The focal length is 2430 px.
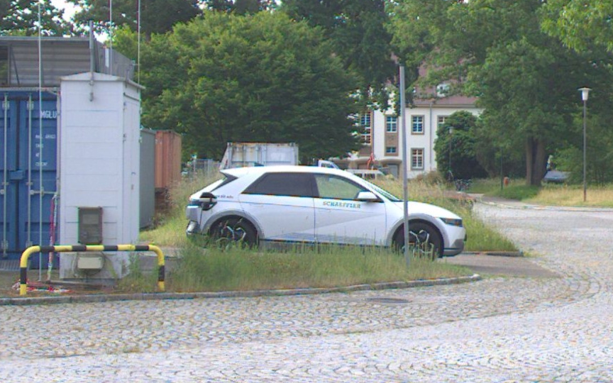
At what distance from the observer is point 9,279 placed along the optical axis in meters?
31.5

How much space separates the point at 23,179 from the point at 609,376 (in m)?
17.6

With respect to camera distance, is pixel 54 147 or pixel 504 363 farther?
pixel 54 147

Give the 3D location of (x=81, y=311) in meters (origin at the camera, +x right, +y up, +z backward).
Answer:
(-2.59, -1.38, -28.24)

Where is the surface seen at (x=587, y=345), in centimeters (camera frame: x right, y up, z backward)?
(253, -139, -2185)

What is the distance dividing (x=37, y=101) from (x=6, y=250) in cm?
217

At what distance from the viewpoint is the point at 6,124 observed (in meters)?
35.1

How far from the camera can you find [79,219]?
3508 cm

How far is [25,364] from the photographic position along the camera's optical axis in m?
20.6

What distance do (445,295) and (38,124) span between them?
6863mm

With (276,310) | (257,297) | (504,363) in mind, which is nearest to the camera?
(504,363)

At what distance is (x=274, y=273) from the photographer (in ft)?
106

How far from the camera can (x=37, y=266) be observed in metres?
34.8

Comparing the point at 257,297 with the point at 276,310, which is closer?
the point at 276,310

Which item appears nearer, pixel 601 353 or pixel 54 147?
pixel 601 353

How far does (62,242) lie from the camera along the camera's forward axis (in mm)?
35101

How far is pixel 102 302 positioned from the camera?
1154 inches

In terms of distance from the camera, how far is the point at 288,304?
29750 millimetres

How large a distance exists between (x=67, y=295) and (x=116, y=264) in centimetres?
129

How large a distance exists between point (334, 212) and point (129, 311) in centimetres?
1148

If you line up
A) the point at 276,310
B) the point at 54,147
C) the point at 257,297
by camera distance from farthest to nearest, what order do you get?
1. the point at 54,147
2. the point at 257,297
3. the point at 276,310

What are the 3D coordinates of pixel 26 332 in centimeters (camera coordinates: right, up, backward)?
(-290, -146, -2544)

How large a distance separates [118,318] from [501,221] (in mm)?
21157
